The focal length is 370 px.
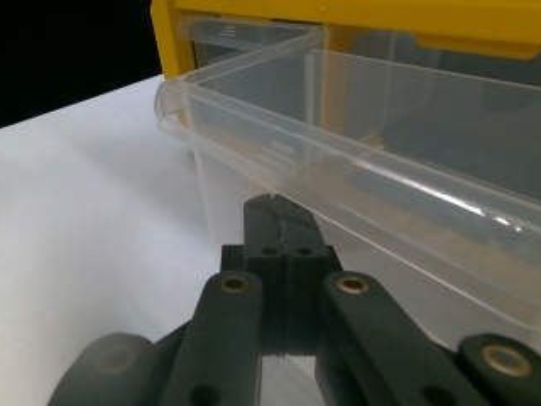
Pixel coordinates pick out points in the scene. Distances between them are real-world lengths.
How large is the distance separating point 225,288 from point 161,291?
0.419 ft

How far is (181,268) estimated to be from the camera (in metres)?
0.20

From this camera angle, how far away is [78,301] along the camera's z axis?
7.12 inches

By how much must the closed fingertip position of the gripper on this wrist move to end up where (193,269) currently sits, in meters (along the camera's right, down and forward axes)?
(-0.041, 0.030, 0.083)

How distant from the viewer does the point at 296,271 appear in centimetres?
7.7

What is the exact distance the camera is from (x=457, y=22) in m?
0.13

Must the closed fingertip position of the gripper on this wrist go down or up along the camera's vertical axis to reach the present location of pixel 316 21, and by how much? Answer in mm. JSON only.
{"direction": "up", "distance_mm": 88}

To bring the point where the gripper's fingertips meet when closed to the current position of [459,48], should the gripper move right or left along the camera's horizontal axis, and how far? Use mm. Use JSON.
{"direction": "right", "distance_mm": 67}

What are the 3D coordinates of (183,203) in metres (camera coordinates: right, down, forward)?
(-0.059, 0.001, 0.243)

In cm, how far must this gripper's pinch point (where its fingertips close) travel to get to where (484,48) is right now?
9.4

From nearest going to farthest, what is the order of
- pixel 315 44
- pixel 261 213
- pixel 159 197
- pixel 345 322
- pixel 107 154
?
pixel 345 322 → pixel 261 213 → pixel 315 44 → pixel 159 197 → pixel 107 154

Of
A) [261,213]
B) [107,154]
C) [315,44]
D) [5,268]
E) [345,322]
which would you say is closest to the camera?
[345,322]

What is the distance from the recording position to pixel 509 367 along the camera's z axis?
0.185 feet

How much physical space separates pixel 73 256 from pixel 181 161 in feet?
0.37

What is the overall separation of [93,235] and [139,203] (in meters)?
0.04

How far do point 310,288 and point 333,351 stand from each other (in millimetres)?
13

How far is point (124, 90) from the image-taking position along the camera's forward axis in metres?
0.44

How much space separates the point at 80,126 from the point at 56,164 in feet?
0.26

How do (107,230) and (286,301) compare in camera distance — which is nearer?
(286,301)

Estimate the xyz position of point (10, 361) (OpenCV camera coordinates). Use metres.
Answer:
(-0.117, 0.071, 0.155)

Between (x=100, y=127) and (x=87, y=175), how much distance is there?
9.2 centimetres

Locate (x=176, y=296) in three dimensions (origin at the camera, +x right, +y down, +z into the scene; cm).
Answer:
(-4.7, 4.7, 18.2)

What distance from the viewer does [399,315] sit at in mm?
64

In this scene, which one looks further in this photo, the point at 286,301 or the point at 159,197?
the point at 159,197

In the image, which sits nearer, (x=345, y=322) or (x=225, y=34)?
(x=345, y=322)

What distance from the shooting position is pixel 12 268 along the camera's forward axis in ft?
0.66

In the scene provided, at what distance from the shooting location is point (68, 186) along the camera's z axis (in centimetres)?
26.8
